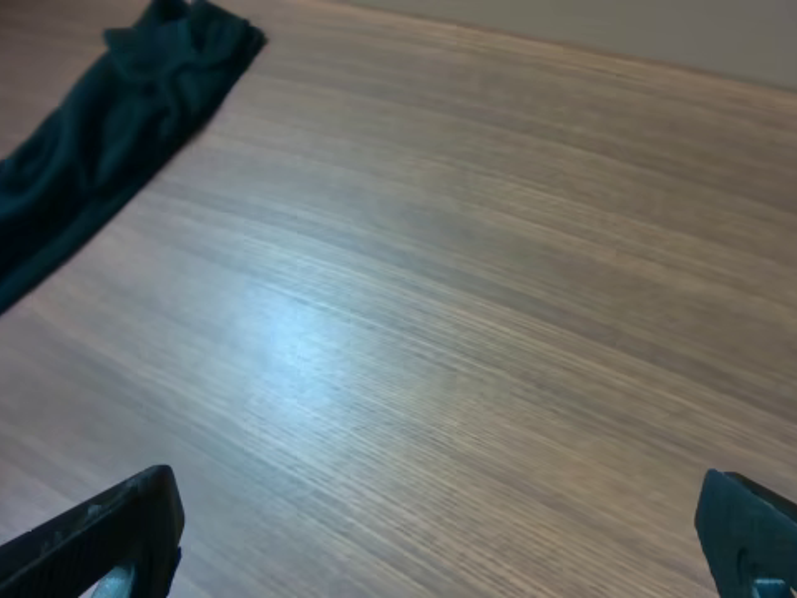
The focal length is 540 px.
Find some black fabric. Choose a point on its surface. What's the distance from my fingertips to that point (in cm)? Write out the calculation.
Where the fingertips would meet: pixel (450, 495), depth ≈ 9.5 cm
Black fabric: pixel (34, 206), depth ≈ 42.1 cm
Ahead = object depth − fingertip depth = 42.1 − 9.5 = 32.6 cm
Right of the fingertips ≈ -32.9 cm
Down from the fingertips ≈ -10.6 cm
Straight-line distance = √(ahead² + right² + down²) = √(32.6² + (-32.9)² + (-10.6)²) = 47.5 cm
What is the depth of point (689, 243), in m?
0.35
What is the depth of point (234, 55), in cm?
48.5
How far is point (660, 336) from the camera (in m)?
0.33
